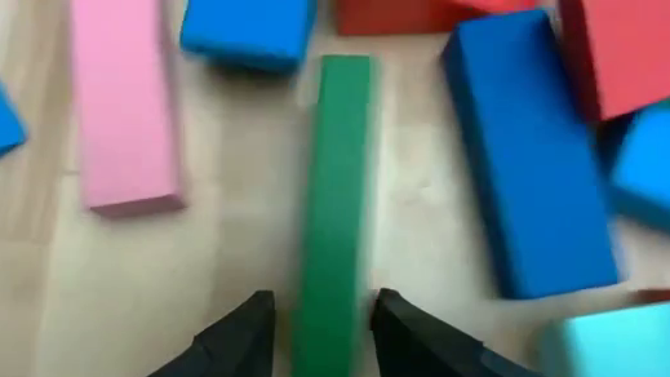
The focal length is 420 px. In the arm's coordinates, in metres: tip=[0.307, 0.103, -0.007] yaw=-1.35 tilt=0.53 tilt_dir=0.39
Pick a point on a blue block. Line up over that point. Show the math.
Blue block: pixel (526, 163)
Going straight down, the gripper lands at: (328, 305)
Offset right in the image ≈ 0.048 m
Offset up in the image ≈ 0.034 m
Image right, in the arm's axes = (cos(yaw), sin(yaw)) = (cos(-1.35), sin(-1.35)) = (0.219, -0.976)
Image up, in the arm's axes = (-sin(yaw), cos(yaw)) = (0.976, 0.219)
Move = offset right · image right + offset up · image up = 0.048 · (0.219, -0.976) + 0.034 · (0.976, 0.219) = (0.044, -0.039) m
New position = tip + move = (0.307, 0.103) + (0.044, -0.039) = (0.351, 0.064) m
Distance to move = √(0.044² + (-0.039)²) = 0.059 m
Lined up to begin with (within 0.02 m)? 0.059 ≥ 0.02, so no
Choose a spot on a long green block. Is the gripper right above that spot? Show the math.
Long green block: pixel (333, 221)
Going straight down, the gripper lands at: (328, 305)
Offset right in the image ≈ 0.001 m
Offset up in the image ≈ 0.020 m
Image right, in the arm's axes = (cos(yaw), sin(yaw)) = (cos(-1.35), sin(-1.35)) = (0.219, -0.976)
Image up, in the arm's axes = (-sin(yaw), cos(yaw)) = (0.976, 0.219)
Move = offset right · image right + offset up · image up = 0.001 · (0.219, -0.976) + 0.020 · (0.976, 0.219) = (0.020, 0.003) m
New position = tip + move = (0.307, 0.103) + (0.020, 0.003) = (0.327, 0.106) m
Distance to move = √(0.020² + 0.003²) = 0.02022 m
Lined up (within 0.02 m)? 0.02022 ≥ 0.02, so no
